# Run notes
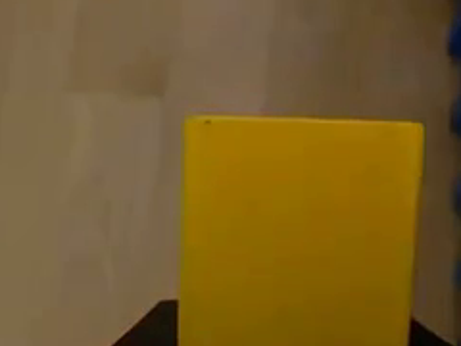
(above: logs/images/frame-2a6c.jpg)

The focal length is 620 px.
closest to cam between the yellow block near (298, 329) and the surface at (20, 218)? the yellow block near (298, 329)
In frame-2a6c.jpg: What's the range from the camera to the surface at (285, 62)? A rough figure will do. about 11 in
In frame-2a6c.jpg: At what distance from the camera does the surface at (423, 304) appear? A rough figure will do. about 10 in
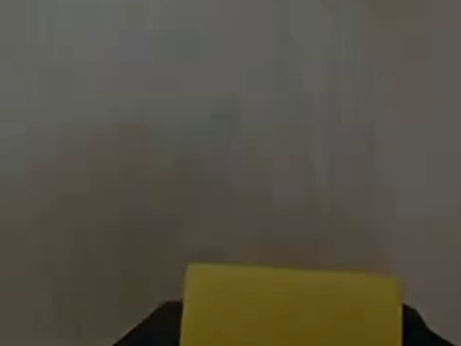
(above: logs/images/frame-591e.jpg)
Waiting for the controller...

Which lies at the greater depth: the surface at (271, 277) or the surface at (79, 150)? the surface at (79, 150)
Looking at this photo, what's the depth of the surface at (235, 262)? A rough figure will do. about 5 in
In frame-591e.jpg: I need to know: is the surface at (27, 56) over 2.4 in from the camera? yes
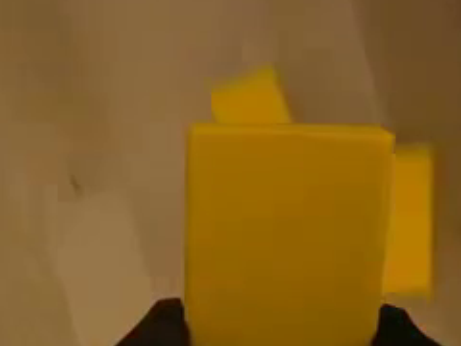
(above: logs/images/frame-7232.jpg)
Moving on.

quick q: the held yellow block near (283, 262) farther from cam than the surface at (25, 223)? no
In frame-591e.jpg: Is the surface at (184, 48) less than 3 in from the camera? no
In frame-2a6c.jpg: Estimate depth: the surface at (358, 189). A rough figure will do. about 3 in
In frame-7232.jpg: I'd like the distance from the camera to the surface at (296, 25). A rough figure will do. about 12 in
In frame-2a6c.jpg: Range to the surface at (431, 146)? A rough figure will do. about 10 in
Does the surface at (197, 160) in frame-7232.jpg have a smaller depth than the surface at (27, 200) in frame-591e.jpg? yes
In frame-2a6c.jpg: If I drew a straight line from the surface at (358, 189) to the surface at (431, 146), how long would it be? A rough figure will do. about 8 in
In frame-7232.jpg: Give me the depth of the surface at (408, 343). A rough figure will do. about 3 in
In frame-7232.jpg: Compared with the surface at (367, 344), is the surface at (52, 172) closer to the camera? no
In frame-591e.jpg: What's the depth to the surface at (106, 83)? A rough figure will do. about 5 in
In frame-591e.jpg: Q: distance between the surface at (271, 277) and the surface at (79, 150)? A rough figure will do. about 2 in
